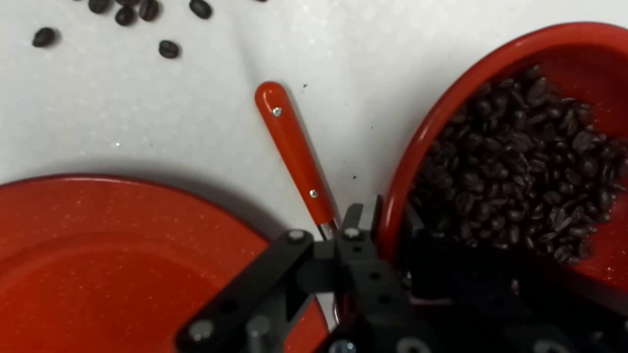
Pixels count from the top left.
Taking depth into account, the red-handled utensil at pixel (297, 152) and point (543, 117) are 12.7 cm apart.
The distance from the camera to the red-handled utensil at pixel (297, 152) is 19.8 cm.
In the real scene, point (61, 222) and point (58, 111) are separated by 5.8 cm, point to point.
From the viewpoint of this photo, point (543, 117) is 18.0 cm away.
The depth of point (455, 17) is 20.4 cm.
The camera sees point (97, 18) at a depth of 18.0 cm.
